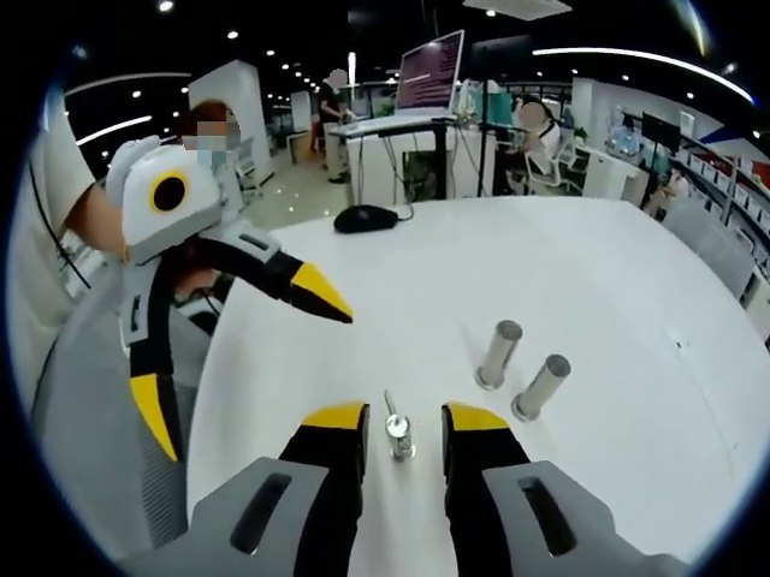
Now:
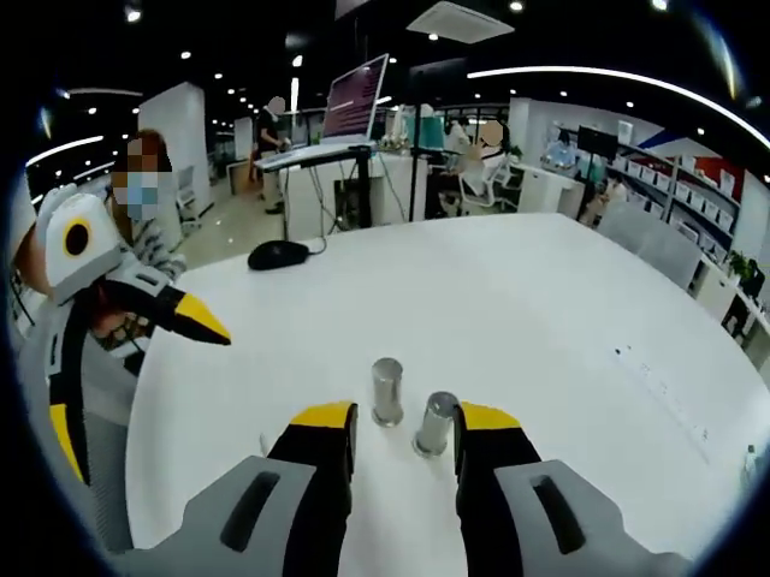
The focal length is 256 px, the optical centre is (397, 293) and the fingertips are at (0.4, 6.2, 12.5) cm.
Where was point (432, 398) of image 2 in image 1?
[549, 360]
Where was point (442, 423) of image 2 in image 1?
[551, 383]
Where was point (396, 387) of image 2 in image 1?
[512, 348]
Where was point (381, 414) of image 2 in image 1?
[485, 376]
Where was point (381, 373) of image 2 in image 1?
[502, 332]
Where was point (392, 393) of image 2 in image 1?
[507, 354]
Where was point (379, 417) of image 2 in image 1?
[482, 379]
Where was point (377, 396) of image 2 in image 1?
[490, 354]
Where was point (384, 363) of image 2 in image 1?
[504, 325]
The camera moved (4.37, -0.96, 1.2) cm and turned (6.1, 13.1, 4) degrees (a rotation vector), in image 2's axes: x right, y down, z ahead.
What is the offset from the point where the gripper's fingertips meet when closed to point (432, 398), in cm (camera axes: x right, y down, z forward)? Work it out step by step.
Match in image 1: (549, 360)
Lens distortion: too large to triangulate
Depth ~ 13.9 cm
Right of the camera ~ 2.1 cm
Down from the camera ~ 6.1 cm
From the fingertips = (right, down, depth) - fingertips = (2.1, 6.1, 13.9) - (0.4, 6.2, 12.5) = (1.7, -0.1, 1.4) cm
Between the fingers? maybe
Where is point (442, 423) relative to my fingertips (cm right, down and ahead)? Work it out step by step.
Match in image 1: (551, 383)
Lens distortion: too large to triangulate
Depth ~ 13.3 cm
Right of the camera ~ 2.6 cm
Down from the camera ~ 7.6 cm
From the fingertips = (right, down, depth) - fingertips = (2.6, 7.6, 13.3) - (0.4, 6.2, 12.5) = (2.2, 1.4, 0.8) cm
Between the fingers? maybe
